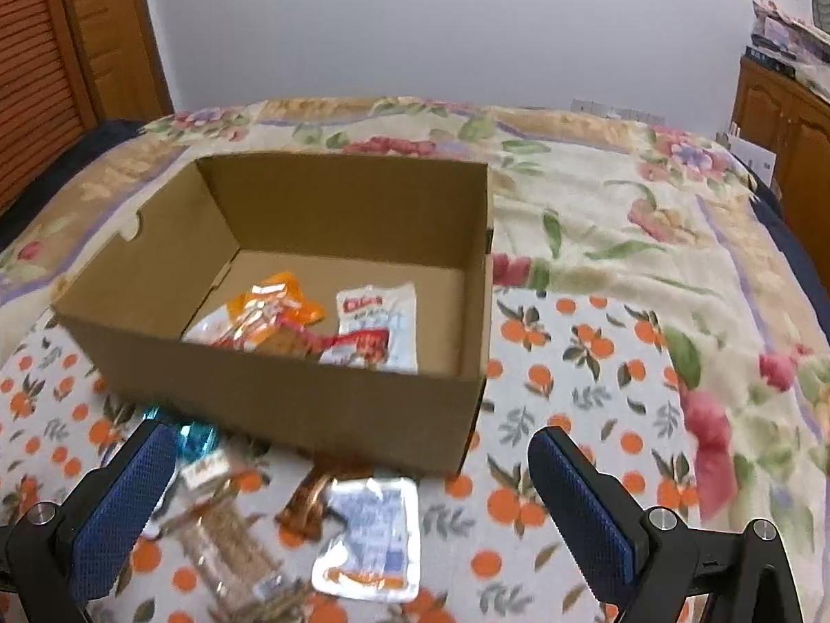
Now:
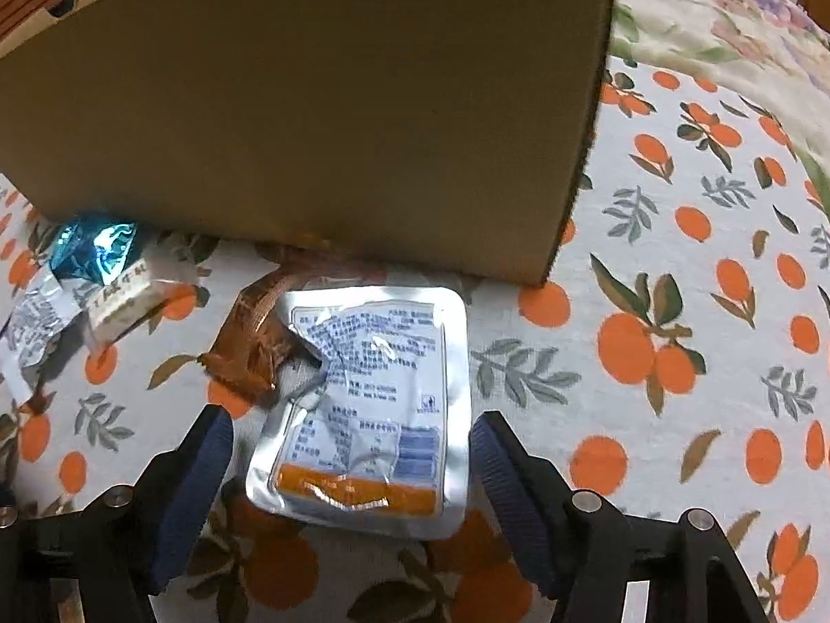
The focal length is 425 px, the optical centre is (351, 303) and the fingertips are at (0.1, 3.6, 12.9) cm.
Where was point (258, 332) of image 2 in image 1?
[312, 507]
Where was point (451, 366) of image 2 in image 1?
[409, 520]
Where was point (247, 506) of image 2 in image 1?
[310, 590]
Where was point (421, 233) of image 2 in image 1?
[394, 456]
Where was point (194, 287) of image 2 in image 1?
[259, 473]
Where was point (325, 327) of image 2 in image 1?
[346, 503]
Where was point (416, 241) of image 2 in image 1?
[389, 456]
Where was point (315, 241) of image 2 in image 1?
[331, 452]
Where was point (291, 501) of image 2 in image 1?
[335, 585]
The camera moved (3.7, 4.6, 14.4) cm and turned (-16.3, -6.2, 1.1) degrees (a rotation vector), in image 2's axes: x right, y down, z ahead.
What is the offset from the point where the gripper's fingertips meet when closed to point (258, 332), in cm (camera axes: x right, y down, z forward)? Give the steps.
Match in image 1: (312, 507)
Lens distortion: noticeable, but triangulation still works here
Corrected for the turn = (312, 507) rotated by (16.3, 6.2, -1.1) degrees = (362, 373)
Parallax in x = 362 - 258 = 104 px
Pixels from centre = 362 - 351 = 11 px
Depth = (focal length · move right - pixels from centre · move ahead) / parallax = (425 · 3.7 - 11 · 14.4) / 104 = (1572.5 - 158.4) / 104 = 1414.1 / 104 = 13.6 cm
Right of the camera = (x - centre x) · depth / focal length = (258 - 351) · 13.6 / 425 = -3.0 cm
Down from the camera = (y - centre y) · depth / focal length = (332 - 303) · 13.6 / 425 = 0.9 cm
Offset = (right, down, depth) - fingertips = (-3.0, 0.9, 13.6) - (0.1, 3.6, 12.9) = (-3.1, -2.7, 0.7) cm
If I closed now, would that point be between the fingertips? no
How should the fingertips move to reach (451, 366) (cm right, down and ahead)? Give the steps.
Match in image 1: (409, 520)
Lens distortion: too large to triangulate
Depth by eye ≈ 13.9 cm
Right of the camera = (x - centre x) · depth / focal length = (451 - 351) · 13.9 / 425 = 3.3 cm
Down from the camera = (y - centre y) · depth / focal length = (366 - 303) · 13.9 / 425 = 2.1 cm
Offset = (right, down, depth) - fingertips = (3.3, 2.1, 13.9) - (0.1, 3.6, 12.9) = (3.2, -1.5, 1.0) cm
If I closed now, would that point be between the fingertips? maybe
